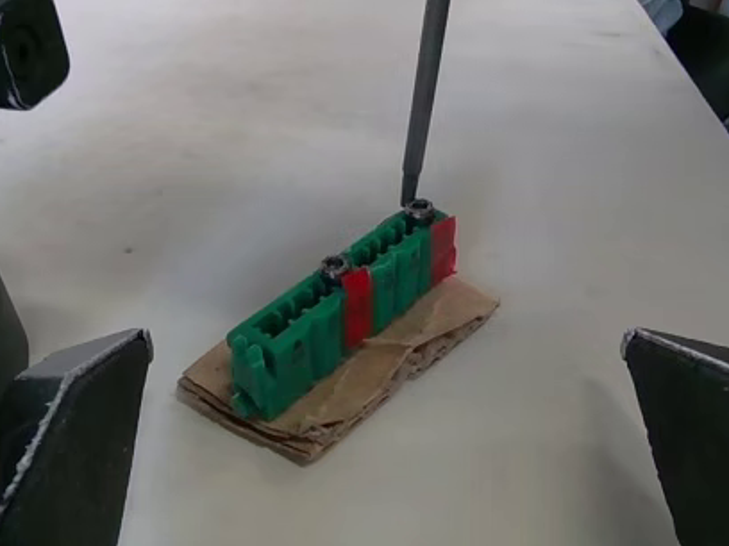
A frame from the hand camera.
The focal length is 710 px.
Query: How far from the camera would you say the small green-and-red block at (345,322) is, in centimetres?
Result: 11.3 centimetres
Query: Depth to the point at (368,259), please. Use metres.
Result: 0.120 metres
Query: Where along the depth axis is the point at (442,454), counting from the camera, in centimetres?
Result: 10.7 centimetres
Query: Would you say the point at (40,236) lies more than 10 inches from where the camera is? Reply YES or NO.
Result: NO
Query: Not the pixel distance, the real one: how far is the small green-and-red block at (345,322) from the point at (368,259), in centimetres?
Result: 1.3 centimetres
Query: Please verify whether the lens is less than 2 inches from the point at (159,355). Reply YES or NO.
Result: NO
